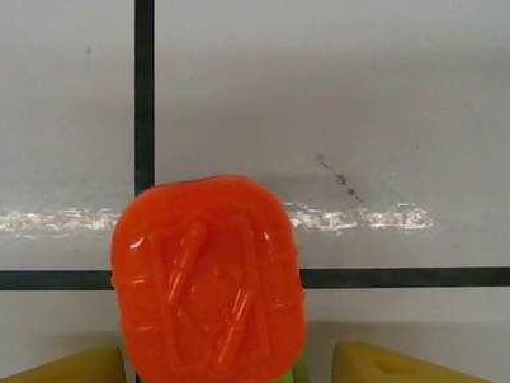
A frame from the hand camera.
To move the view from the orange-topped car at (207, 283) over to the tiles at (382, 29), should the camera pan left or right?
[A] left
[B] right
B

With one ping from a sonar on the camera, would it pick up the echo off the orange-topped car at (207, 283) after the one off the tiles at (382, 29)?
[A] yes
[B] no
B

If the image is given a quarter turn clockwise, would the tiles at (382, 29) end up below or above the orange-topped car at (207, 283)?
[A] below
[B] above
A

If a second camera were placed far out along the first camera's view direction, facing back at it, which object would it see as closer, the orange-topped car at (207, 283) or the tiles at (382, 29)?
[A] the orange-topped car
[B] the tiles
B

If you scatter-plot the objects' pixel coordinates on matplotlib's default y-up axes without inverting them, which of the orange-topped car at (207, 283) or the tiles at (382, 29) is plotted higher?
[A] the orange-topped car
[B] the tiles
A

